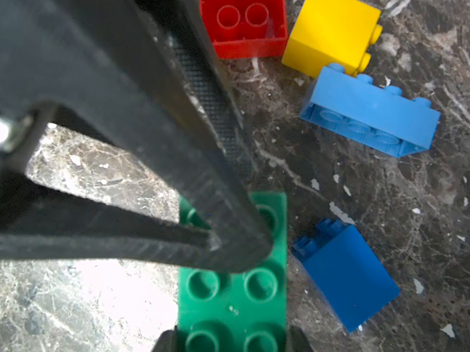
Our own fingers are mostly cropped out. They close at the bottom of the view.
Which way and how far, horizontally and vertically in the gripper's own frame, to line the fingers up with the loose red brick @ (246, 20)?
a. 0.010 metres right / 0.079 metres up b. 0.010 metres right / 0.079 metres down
a
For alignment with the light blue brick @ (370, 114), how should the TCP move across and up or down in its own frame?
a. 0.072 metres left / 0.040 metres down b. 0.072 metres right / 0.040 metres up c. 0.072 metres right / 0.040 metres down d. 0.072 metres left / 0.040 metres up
b
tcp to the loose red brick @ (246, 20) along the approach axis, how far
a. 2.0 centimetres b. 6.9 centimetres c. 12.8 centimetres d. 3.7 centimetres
c
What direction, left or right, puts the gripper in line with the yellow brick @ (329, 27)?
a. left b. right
b
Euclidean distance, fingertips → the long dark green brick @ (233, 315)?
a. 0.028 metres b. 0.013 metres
b
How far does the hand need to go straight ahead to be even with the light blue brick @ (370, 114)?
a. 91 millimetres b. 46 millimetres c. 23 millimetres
a
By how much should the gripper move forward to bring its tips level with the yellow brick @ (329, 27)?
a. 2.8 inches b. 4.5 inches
b
